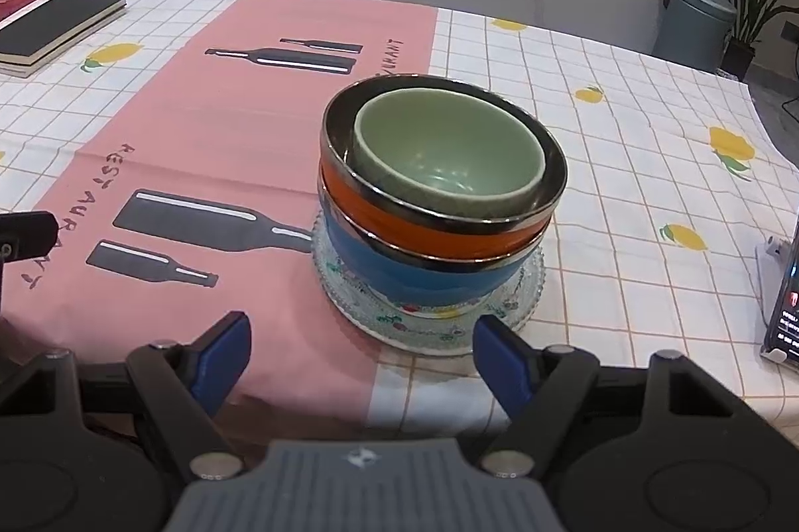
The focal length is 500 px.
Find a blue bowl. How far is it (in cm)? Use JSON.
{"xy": [413, 285], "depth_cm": 22.6}
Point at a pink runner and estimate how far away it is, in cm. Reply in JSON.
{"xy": [222, 130], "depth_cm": 42.2}
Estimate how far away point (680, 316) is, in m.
0.301
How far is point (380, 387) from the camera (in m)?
0.257
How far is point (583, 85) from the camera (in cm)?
54.5
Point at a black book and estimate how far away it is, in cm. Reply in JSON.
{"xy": [38, 34], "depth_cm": 52.5}
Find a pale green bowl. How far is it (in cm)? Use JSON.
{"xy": [446, 151], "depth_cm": 25.6}
